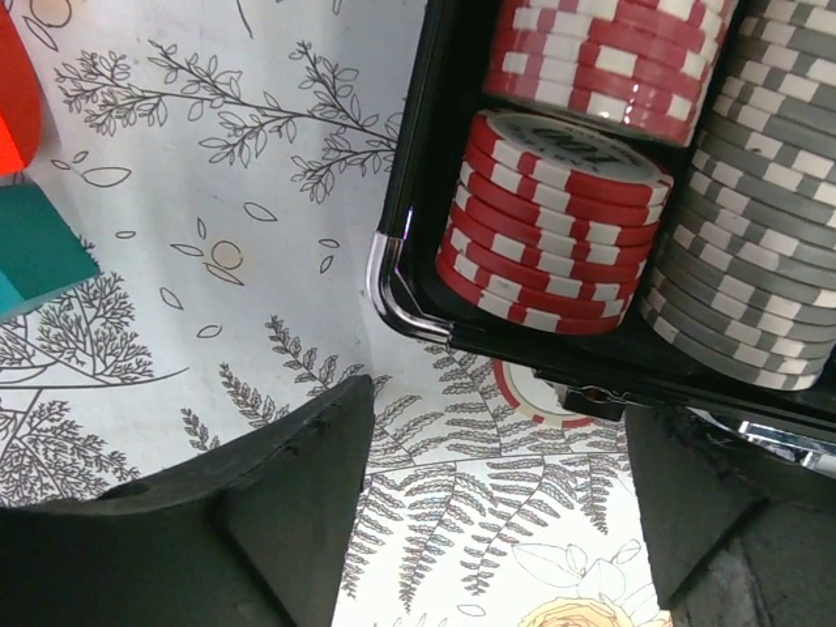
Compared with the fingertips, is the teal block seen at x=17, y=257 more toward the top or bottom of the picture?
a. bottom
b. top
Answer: b
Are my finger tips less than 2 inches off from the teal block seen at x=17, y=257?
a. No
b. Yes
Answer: a
